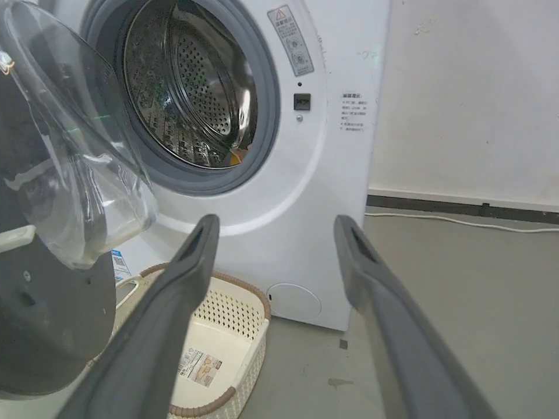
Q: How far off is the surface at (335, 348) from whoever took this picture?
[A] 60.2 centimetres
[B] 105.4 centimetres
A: A
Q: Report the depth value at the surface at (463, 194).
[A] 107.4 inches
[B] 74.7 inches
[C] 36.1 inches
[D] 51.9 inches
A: C
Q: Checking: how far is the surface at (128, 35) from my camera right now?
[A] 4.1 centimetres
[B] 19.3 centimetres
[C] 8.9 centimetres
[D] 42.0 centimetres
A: D
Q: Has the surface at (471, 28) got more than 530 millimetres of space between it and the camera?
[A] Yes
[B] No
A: A
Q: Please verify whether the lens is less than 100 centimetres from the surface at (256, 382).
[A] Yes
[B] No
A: A
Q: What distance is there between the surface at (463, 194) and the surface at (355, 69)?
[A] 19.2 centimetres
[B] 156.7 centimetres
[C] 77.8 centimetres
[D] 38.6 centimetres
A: C
